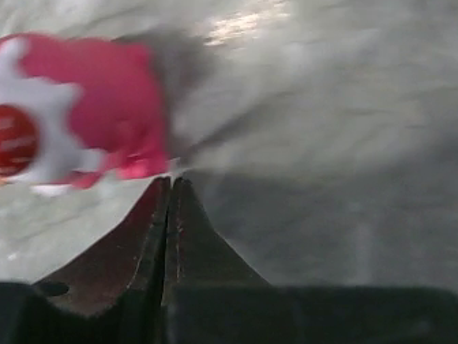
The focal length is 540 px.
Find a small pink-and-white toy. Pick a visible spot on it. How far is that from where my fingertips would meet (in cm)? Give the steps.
Where the fingertips would meet: pixel (172, 193), depth: about 14.9 cm
Small pink-and-white toy: pixel (59, 120), depth: about 10.4 cm
Ahead = object depth - fingertip depth = 10.4 - 14.9 = -4.5 cm
Right of the fingertips: about -2.0 cm
Down from the fingertips: about -2.0 cm
Distance = sqrt(ahead^2 + right^2 + down^2) = sqrt((-4.5)^2 + (-2.0)^2 + (-2.0)^2) = 5.3 cm
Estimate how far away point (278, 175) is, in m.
0.140
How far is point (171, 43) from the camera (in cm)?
14.6
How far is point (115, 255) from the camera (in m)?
0.090
